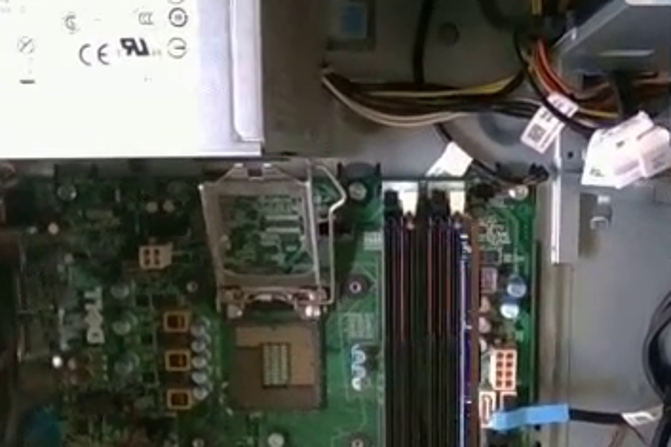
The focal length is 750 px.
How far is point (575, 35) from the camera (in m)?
0.255
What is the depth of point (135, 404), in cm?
35.1
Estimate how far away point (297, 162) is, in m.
0.311
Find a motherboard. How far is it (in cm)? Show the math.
Position in the image: (244, 402)
Endpoints: (47, 403), (531, 391)
Span in pixels = sqrt((531 - 47)**2 + (403 - 391)**2) = 484 px
Actual span ~ 22.8 cm
Distance = focal length * actual span / span in pixels = 750 * 22.8 / 484 = 35.3 cm
